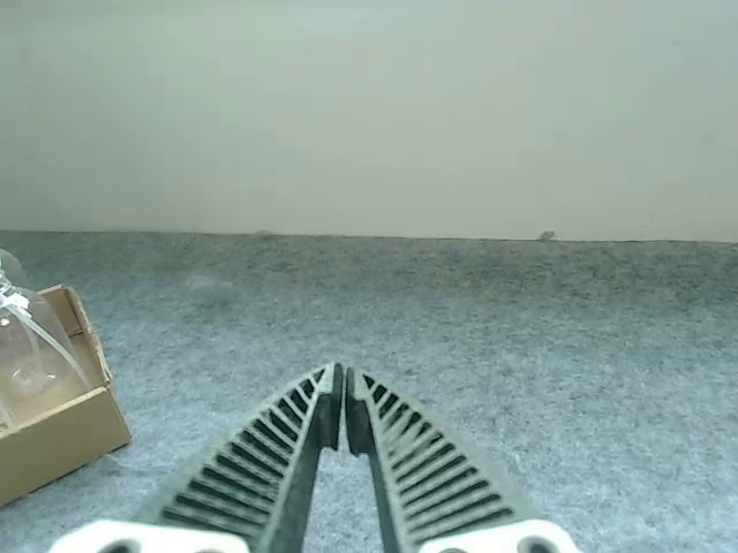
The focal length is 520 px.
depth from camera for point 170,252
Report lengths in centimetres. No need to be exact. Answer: 51 cm
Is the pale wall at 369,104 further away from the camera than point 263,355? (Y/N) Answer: Y
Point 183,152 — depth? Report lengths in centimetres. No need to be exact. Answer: 50 cm
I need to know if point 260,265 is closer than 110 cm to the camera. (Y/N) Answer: Y
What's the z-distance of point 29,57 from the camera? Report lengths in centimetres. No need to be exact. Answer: 49 cm
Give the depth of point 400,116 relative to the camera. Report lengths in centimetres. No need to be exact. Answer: 43 cm
